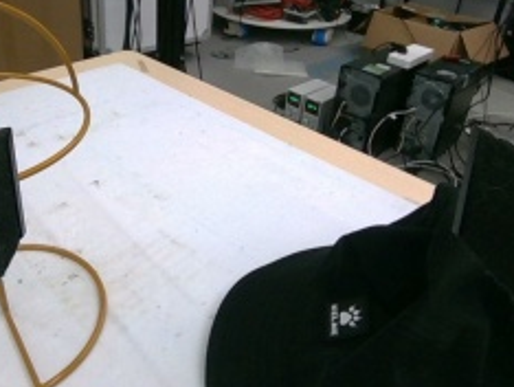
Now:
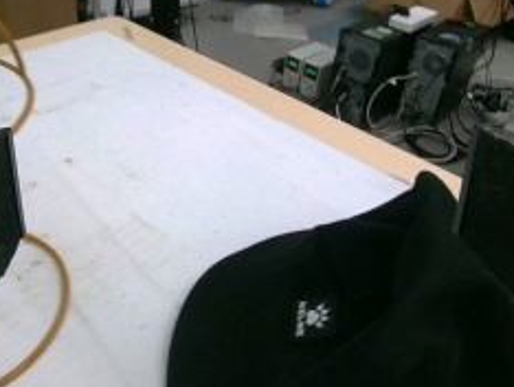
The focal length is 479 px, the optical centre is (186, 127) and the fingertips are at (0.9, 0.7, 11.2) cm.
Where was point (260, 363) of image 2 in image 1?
[298, 361]
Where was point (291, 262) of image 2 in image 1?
[320, 270]
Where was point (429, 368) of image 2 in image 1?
[464, 344]
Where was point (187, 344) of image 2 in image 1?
[225, 346]
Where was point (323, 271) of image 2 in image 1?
[354, 276]
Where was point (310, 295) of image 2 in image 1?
[342, 298]
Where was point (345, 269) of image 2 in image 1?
[376, 271]
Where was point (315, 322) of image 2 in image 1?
[348, 322]
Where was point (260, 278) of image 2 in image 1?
[290, 286]
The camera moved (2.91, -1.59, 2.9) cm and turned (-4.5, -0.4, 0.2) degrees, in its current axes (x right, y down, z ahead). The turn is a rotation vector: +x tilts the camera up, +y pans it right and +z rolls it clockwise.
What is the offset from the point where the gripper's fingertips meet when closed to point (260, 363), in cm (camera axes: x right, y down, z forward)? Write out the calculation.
Match in image 1: (298, 361)
Lens distortion: small
With the camera's turn undone = (298, 361) rotated by (4.5, 0.4, -0.2) degrees = (298, 316)
Shift in y = 316 − 363 = -47 px
Pixels from centre = 316 − 127 = 189 px
Depth = (focal length × move down − pixels from centre × move ahead) ÷ shift = (479 × (-1.59) − 189 × 2.9) ÷ (-47) = (-761.61 − 548.1) ÷ (-47) = -1309.71 ÷ (-47) = 27.9 cm
Right of the camera ≈ 4.3 cm
Down from the camera ≈ 13.9 cm
Offset = (right, down, depth) − fingertips = (4.3, 13.9, 27.9) − (0.9, 0.7, 11.2) = (3.4, 13.2, 16.7) cm
Between the fingers? no
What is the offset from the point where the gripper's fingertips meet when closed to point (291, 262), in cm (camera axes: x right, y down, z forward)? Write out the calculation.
Match in image 1: (320, 270)
Lens distortion: small
With the camera's turn undone = (320, 270) rotated by (4.5, 0.4, -0.2) degrees = (321, 230)
Shift in y = 230 − 262 = -32 px
Pixels from centre = 230 − 127 = 103 px
Depth = (focal length × move down − pixels from centre × move ahead) ÷ shift = (479 × (-1.59) − 103 × 2.9) ÷ (-32) = (-761.61 − 298.7) ÷ (-32) = -1060.31 ÷ (-32) = 33.1 cm
Right of the camera = (x − centre x) × depth ÷ focal length = (291 − 186) × 33.1 ÷ 479 = 7.3 cm
Down from the camera = (y − centre y) × depth ÷ focal length = (262 − 127) × 33.1 ÷ 479 = 9.3 cm
Offset = (right, down, depth) − fingertips = (7.3, 9.3, 33.1) − (0.9, 0.7, 11.2) = (6.4, 8.6, 21.9) cm
Between the fingers? no
